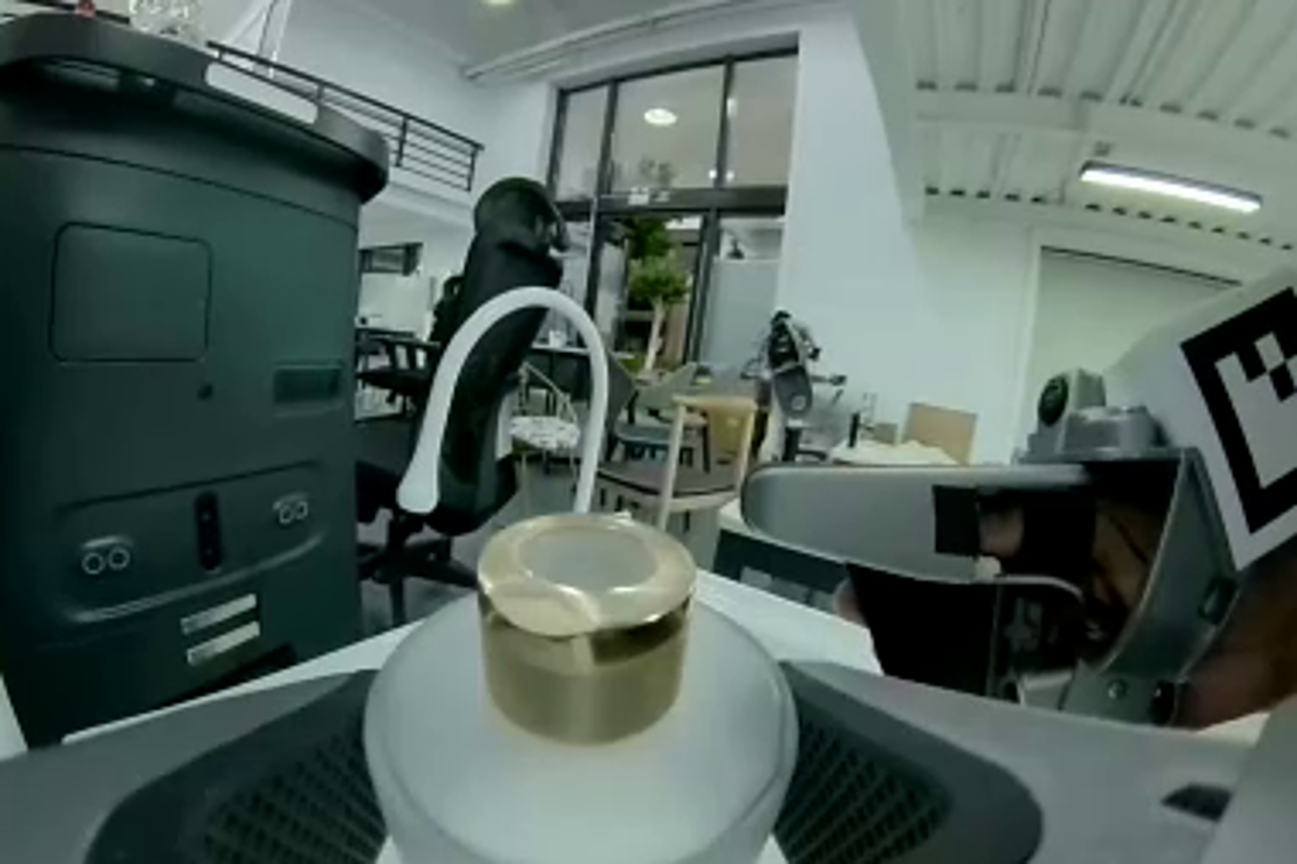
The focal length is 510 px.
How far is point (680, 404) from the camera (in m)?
1.300
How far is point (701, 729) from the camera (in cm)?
6.6
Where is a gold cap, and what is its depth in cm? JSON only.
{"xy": [581, 595], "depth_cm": 5.9}
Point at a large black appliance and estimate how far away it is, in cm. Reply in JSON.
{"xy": [158, 216], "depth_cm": 38.6}
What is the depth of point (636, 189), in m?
5.733
